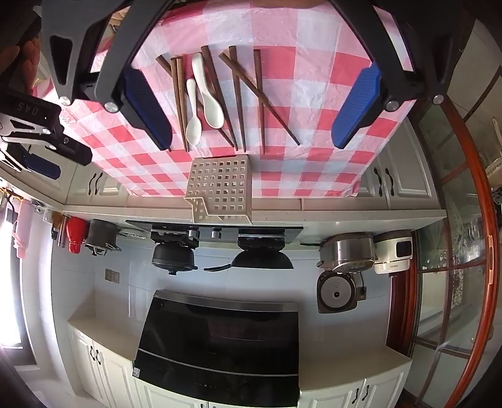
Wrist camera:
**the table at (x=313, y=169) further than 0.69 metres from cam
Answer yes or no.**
No

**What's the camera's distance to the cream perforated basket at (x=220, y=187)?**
0.418 metres

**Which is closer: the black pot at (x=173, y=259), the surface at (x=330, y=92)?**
The surface at (x=330, y=92)

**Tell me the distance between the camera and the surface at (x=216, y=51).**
0.198 metres

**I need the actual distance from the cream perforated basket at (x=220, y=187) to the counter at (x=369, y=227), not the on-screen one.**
0.678 metres

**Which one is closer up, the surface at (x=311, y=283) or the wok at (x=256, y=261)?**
The wok at (x=256, y=261)

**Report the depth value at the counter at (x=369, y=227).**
0.732 metres

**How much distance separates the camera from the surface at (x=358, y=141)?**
0.363 metres

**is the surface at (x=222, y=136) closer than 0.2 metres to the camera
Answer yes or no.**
No

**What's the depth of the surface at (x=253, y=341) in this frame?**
0.834 metres

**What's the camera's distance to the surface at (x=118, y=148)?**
0.400 metres

